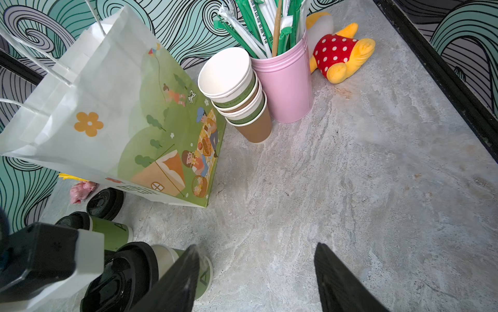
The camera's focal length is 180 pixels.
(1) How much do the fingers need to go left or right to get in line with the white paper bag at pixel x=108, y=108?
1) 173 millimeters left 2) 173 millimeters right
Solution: 1
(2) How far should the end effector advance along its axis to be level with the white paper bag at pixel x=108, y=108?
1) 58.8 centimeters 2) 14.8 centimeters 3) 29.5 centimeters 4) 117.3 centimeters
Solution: 2
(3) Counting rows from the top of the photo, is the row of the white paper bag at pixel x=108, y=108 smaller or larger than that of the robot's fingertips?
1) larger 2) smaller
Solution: 2
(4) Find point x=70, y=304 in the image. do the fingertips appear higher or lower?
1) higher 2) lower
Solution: 1
